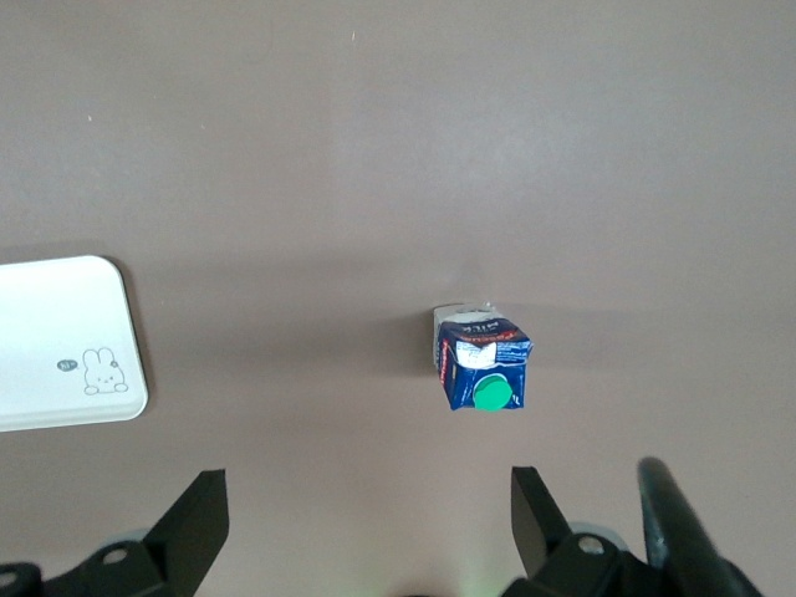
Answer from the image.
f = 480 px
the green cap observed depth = 17 inches.
